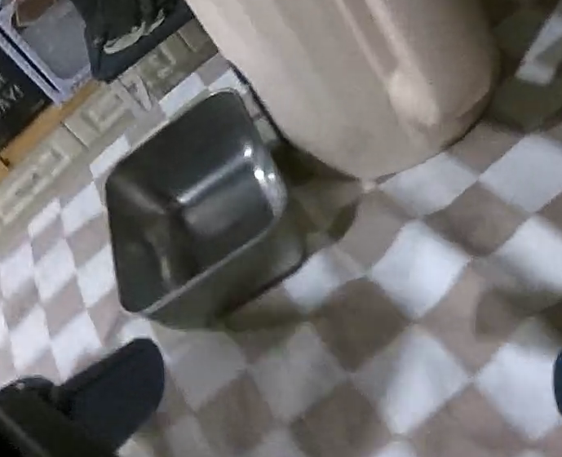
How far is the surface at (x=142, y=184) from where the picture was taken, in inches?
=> approximately 15.4 in
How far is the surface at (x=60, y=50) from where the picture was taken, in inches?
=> approximately 70.6 in
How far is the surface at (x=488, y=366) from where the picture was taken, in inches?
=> approximately 9.5 in
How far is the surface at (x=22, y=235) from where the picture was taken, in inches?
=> approximately 19.7 in
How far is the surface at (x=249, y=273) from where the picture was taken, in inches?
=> approximately 12.4 in
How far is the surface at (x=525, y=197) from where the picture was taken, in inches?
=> approximately 10.8 in
